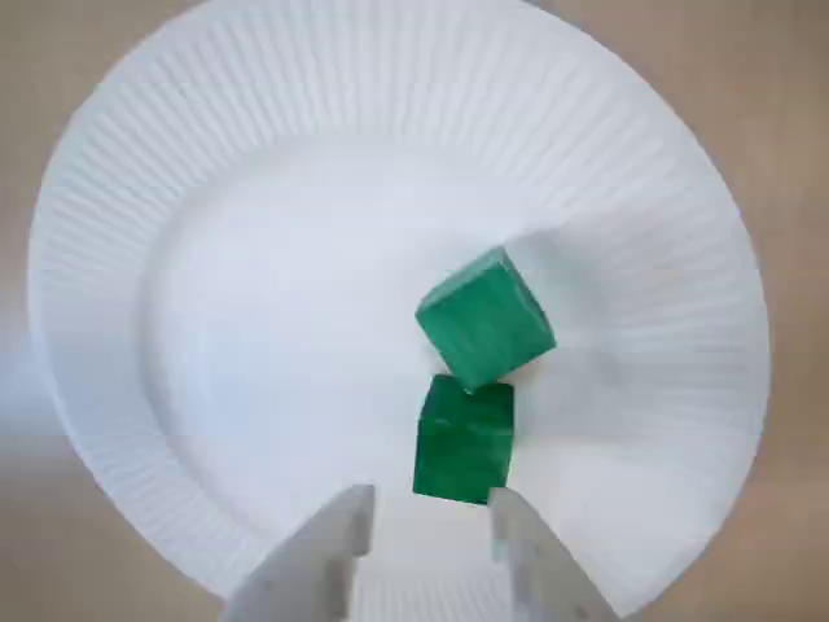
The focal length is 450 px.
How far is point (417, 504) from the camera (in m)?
0.132
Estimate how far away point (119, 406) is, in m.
0.130
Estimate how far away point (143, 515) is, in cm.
13.6
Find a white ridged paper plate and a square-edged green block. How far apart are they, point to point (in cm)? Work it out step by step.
White ridged paper plate: at (292, 245), depth ≈ 11.2 cm
Square-edged green block: at (464, 430), depth ≈ 9.8 cm
Difference in the image plane ≈ 5.9 cm
Depth difference = 11.2 - 9.8 = 1.4 cm
Distance = sqrt(difference in the image plane^2 + depth difference^2) = sqrt(5.9^2 + 1.4^2) = 6.1 cm
